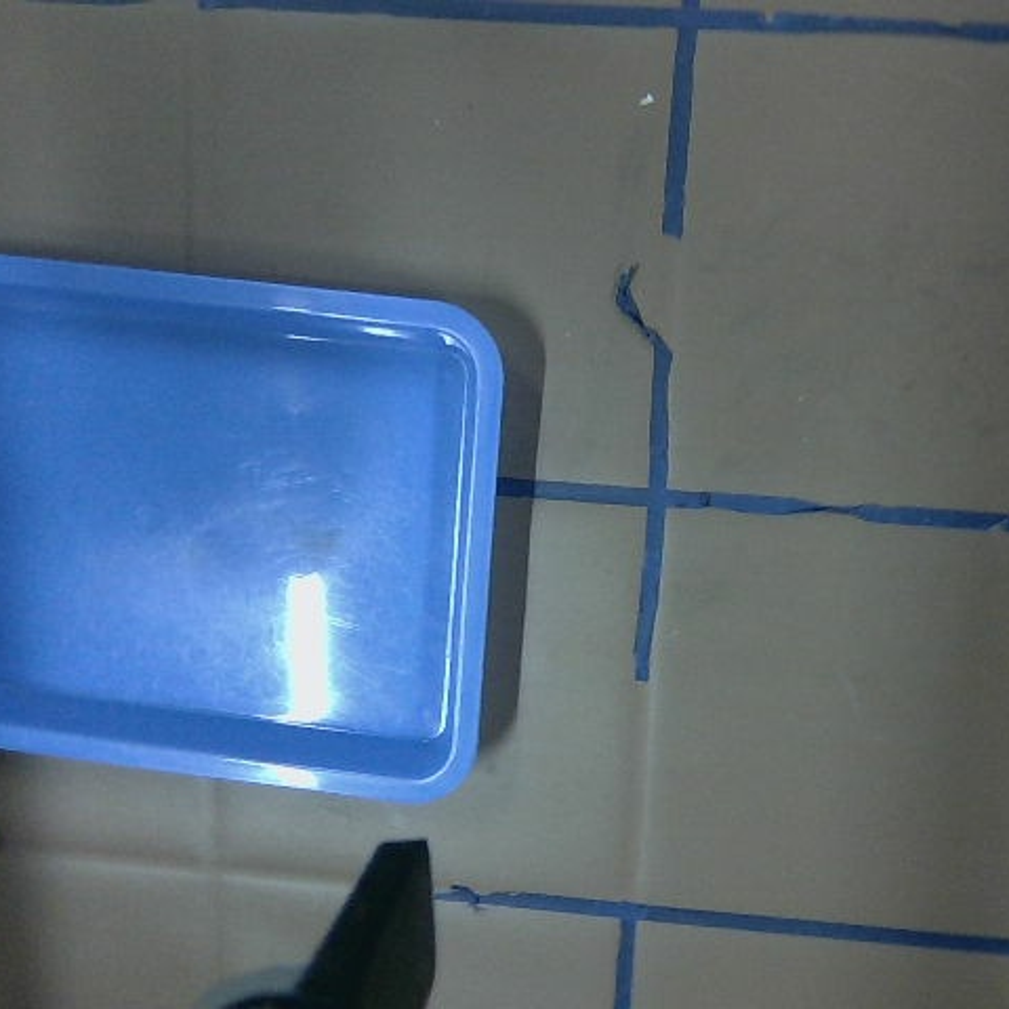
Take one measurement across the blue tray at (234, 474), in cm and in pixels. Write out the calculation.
True size ≈ 26.9 cm
Edges: (199, 775), (246, 283)
Apparent size = √((246 − 199)² + (775 − 283)²) = 494 px
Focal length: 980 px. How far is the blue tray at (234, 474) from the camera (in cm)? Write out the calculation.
Distance = focal length × true size / apparent size = 980 × 26.9 / 494 = 53.4 cm
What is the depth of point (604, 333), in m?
0.51
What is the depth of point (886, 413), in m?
0.51
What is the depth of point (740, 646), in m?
0.54
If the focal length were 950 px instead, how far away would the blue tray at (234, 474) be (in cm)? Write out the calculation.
Distance = focal length × true size / apparent size = 950 × 26.9 / 494 = 51.7 cm
